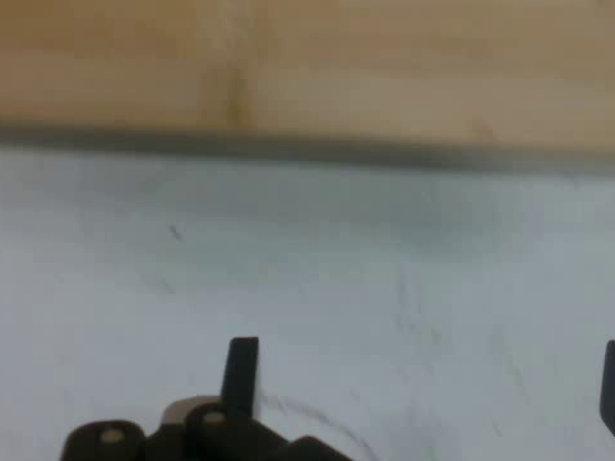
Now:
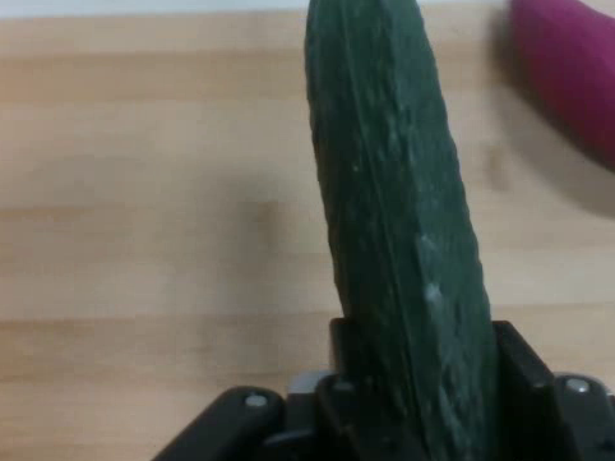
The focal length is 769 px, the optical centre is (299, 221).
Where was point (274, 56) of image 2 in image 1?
out of view
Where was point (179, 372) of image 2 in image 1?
out of view
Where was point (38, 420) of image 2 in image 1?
out of view
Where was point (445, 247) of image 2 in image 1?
out of view
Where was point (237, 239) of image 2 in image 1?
out of view
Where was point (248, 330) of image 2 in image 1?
out of view
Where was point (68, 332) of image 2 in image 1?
out of view
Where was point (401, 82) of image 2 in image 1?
out of view
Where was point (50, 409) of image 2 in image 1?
out of view
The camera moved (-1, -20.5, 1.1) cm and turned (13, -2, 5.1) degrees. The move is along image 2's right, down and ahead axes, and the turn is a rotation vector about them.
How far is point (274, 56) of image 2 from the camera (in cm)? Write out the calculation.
Same point in image 1: out of view, so can't triangulate
Depth ≈ 34.0 cm
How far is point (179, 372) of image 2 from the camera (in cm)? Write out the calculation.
Same point in image 1: out of view, so can't triangulate
Depth ≈ 29.8 cm
